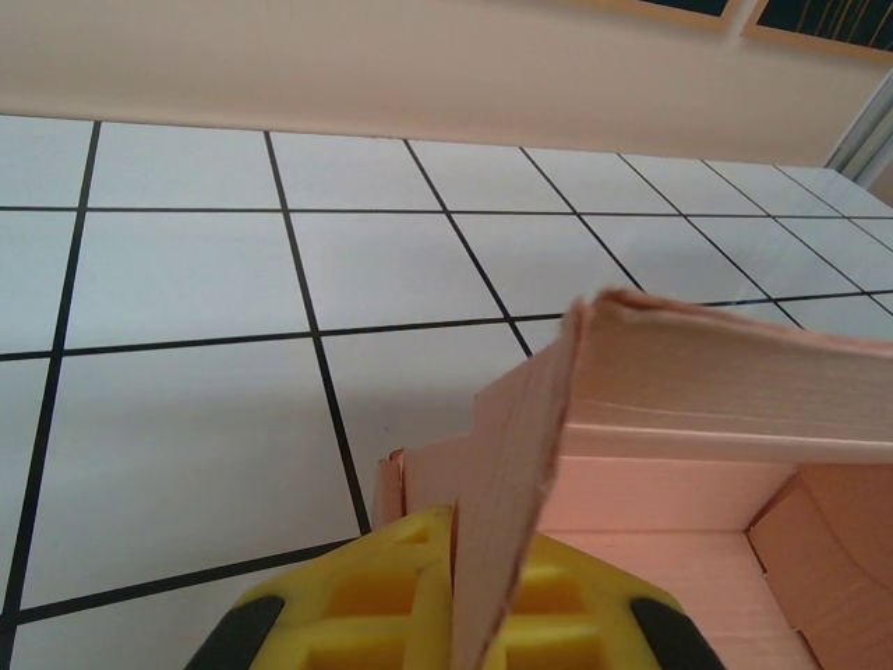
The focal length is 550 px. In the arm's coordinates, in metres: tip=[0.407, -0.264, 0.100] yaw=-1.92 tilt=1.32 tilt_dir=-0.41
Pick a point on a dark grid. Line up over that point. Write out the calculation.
Dark grid: pixel (137, 589)
Where the gripper would land: below the picture
Offset right in the picture ≈ -0.072 m
Offset up in the picture ≈ 0.024 m
Picture right, in the arm's axes = (cos(yaw), sin(yaw)) = (cos(-1.92), sin(-1.92)) = (-0.342, -0.940)
Picture up, in the arm's axes = (-sin(yaw), cos(yaw)) = (0.940, -0.342)
Move = offset right · picture right + offset up · picture up = -0.072 · (-0.342, -0.940) + 0.024 · (0.940, -0.342) = (0.047, 0.059) m
Target = tip + move = (0.407, -0.264) + (0.047, 0.059) = (0.454, -0.205) m
Length of the move = √(0.047² + 0.059²) = 0.075 m
Lined up to begin with (within 0.02 m)? 0.075 ≥ 0.02, so no
